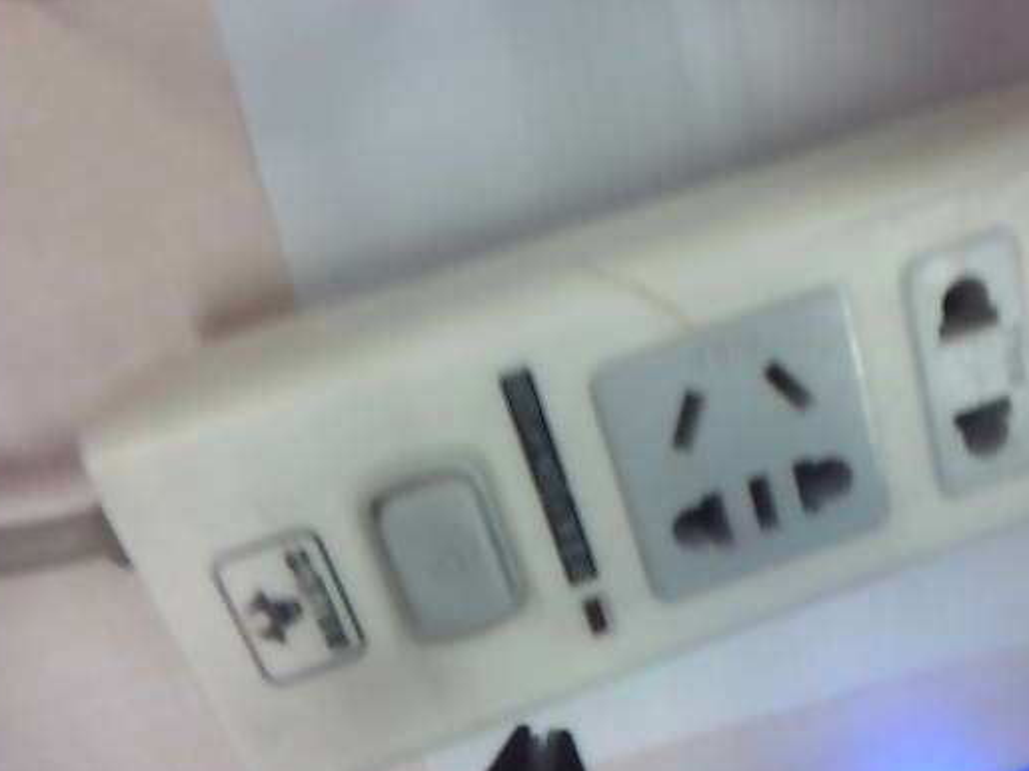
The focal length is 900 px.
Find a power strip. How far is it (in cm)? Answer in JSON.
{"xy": [416, 510], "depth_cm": 10.9}
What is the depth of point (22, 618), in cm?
13.8
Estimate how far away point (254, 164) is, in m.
0.13
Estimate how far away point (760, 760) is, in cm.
17.4
